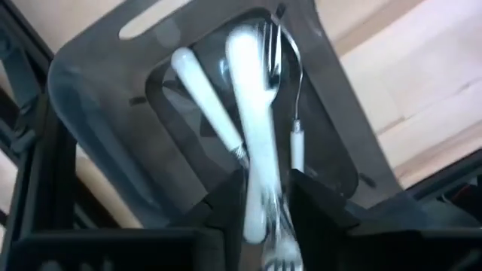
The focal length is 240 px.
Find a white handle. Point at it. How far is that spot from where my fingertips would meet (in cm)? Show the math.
Where the fingertips would meet: at (266, 180), depth: about 11.0 cm
White handle: at (184, 62), depth: about 18.1 cm
Ahead = object depth - fingertip depth = 18.1 - 11.0 = 7.1 cm
Right of the fingertips: about -5.4 cm
Down from the fingertips: about -7.5 cm
Total distance = sqrt(ahead^2 + right^2 + down^2) = sqrt(7.1^2 + (-5.4)^2 + (-7.5)^2) = 11.7 cm
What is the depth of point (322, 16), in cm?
18.2
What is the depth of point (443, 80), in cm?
18.8
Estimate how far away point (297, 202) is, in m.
0.089
